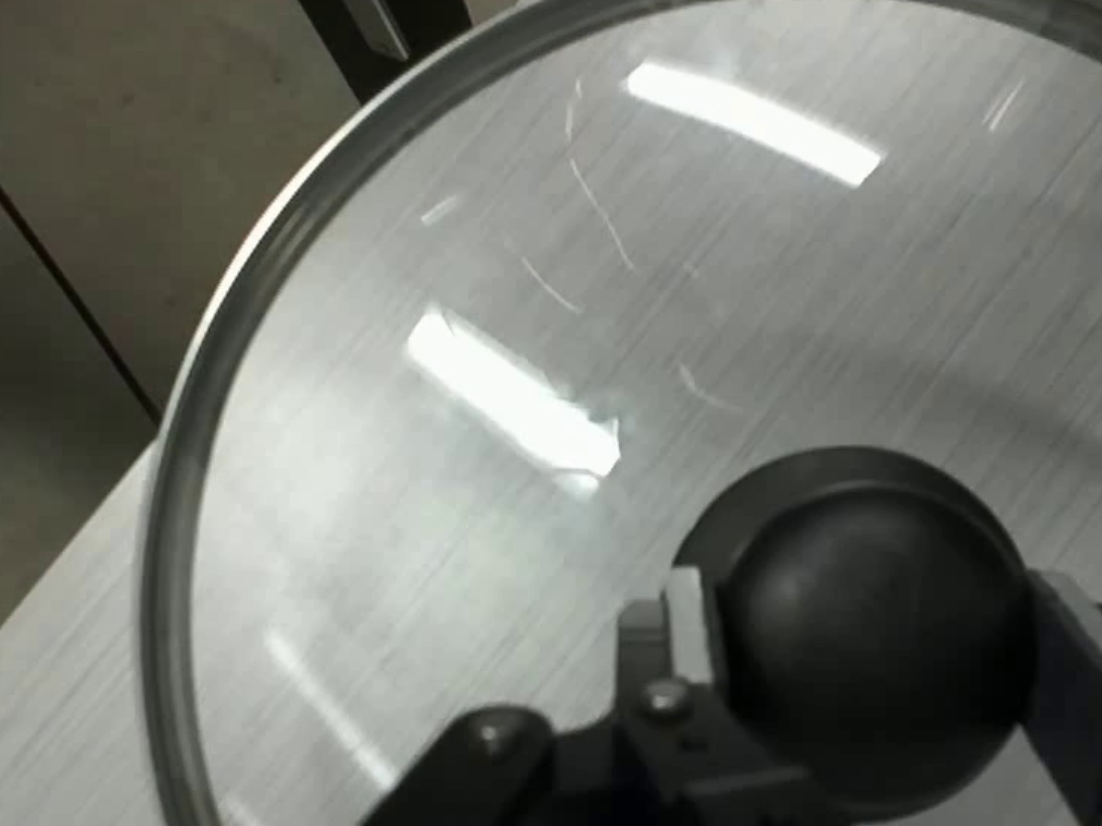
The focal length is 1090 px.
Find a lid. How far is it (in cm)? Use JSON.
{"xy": [761, 219], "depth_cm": 26.0}
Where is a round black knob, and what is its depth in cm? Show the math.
Pixel: (847, 547)
Opposite edges: (734, 484), (997, 748)
Size in the image = √((997 − 734)² + (748 − 484)²) = 373 px
Actual size ≈ 5.4 cm
Distance from the camera = focal length × actual size / size in the image = 1090 × 5.4 / 373 = 15.8 cm
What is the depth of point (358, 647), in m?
0.250
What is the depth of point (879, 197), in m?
0.260
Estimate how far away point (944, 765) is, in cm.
15.4
